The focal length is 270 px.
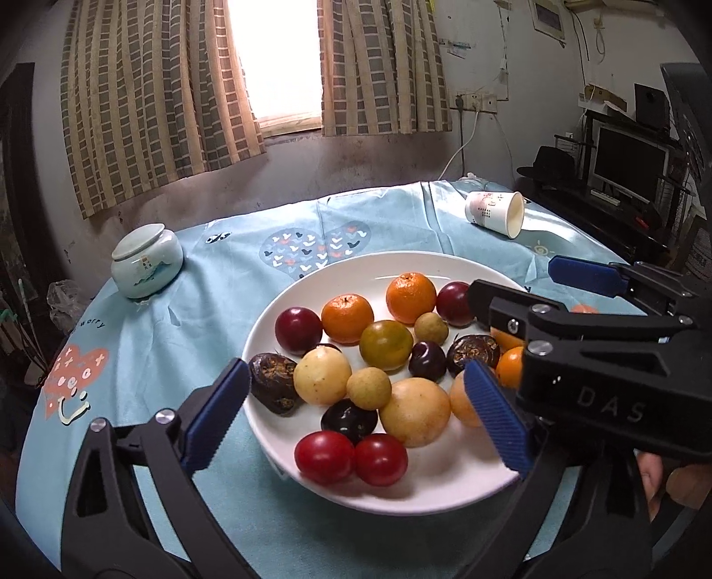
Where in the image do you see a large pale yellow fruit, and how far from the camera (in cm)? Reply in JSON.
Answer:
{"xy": [413, 411], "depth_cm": 14.2}

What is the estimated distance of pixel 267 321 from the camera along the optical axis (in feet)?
0.755

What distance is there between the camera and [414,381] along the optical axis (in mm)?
159

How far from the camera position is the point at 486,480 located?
0.352ft

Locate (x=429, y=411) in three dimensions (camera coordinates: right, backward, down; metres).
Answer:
(0.043, -0.142, 0.075)

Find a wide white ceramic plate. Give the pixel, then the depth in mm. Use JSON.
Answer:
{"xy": [445, 485], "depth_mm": 120}

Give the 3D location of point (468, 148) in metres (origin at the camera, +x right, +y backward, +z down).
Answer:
(0.473, -0.982, -0.561)

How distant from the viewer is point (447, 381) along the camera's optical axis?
0.616 feet

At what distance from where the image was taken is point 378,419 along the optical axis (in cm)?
16.6

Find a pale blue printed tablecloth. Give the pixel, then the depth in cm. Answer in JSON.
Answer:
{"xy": [187, 338], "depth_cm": 26.0}

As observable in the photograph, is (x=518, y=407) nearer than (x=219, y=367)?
Yes

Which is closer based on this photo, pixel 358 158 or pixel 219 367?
pixel 219 367

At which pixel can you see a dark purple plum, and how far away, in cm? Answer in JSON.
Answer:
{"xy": [349, 421], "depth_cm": 14.7}

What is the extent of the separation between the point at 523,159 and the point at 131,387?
1.513 metres

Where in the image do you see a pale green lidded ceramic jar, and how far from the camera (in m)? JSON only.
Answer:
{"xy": [147, 261], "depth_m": 0.317}

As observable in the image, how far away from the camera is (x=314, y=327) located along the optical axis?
0.218 meters

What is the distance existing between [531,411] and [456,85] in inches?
47.08

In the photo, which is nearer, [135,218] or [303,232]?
[303,232]

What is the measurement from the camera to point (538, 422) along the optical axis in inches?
2.41

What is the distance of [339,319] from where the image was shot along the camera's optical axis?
0.221 m

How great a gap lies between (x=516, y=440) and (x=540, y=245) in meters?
0.366

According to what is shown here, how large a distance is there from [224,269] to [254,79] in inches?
31.18

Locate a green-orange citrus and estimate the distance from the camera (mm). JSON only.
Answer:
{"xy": [386, 345], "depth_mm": 191}
